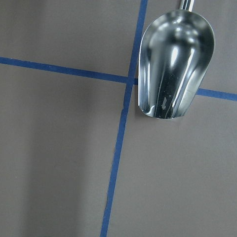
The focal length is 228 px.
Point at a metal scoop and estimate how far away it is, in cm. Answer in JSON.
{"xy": [175, 64], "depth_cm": 30.8}
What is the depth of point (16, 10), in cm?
35.5
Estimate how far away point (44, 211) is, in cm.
36.2
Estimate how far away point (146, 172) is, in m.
0.352
